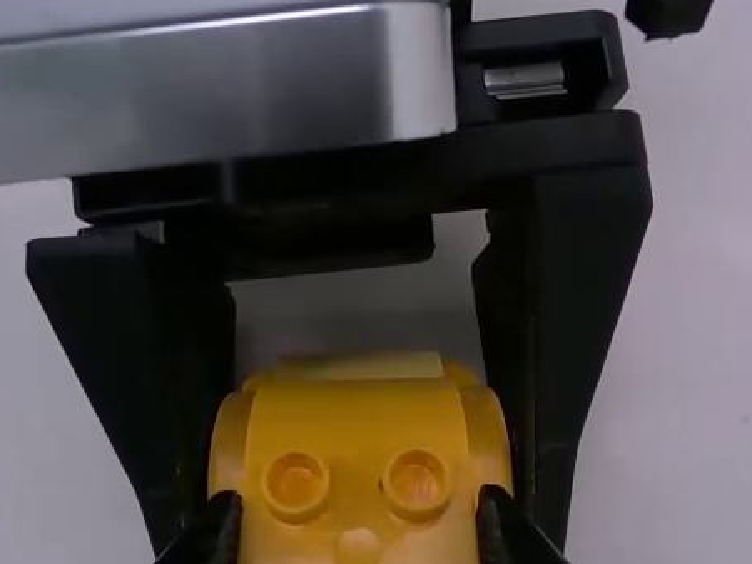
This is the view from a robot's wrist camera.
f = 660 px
Operator: Gripper needs to face the yellow block at 358,456. What's the shift across and up/down?
Robot: left 0.1 cm / up 1.1 cm
Operator: camera to the yellow block at 358,456 distance pls
Robot: 9.3 cm
